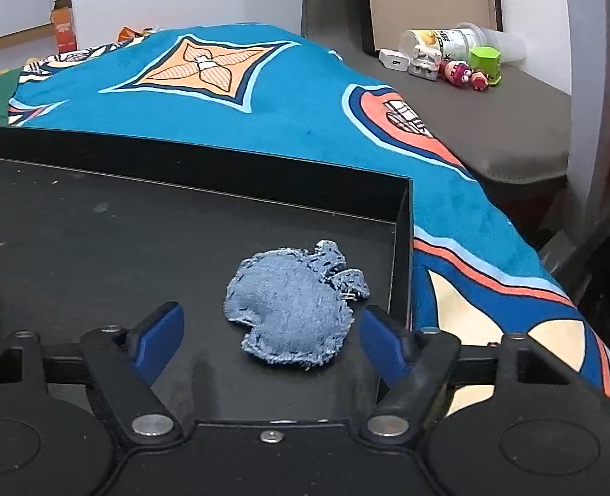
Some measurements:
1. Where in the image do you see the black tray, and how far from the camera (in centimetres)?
<164, 171>, 23.5 cm
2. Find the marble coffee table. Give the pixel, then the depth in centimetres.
This photo doesn't show any marble coffee table.
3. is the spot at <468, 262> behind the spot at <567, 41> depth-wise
no
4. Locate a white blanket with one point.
I'd need a view that shows the white blanket, and this one doesn't.
